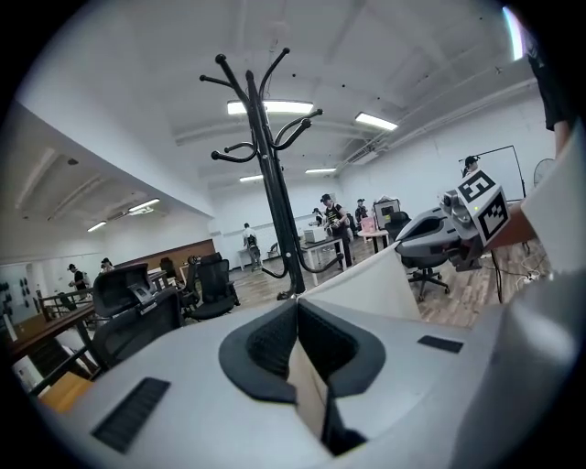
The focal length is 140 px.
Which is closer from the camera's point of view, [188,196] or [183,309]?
[183,309]

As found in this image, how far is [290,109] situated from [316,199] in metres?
4.229

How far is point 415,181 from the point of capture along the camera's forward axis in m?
2.964

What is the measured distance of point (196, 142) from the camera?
2178mm

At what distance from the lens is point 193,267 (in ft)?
6.354

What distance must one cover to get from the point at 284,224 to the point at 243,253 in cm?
503.6

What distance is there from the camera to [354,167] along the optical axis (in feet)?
16.066

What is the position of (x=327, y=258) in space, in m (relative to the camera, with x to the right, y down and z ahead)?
(0.955, 0.687, 3.795)

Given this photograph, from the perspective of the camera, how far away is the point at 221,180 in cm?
421.2

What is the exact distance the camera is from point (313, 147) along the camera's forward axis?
12.603 ft

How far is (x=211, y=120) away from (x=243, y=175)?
2.301 meters

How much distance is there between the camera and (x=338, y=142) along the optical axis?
3703 millimetres

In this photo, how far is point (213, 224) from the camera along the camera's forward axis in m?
4.558

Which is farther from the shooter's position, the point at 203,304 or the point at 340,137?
the point at 340,137

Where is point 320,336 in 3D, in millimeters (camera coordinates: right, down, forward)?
(18, 68, 79)

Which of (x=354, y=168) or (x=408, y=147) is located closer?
(x=408, y=147)

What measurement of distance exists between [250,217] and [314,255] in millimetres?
2707
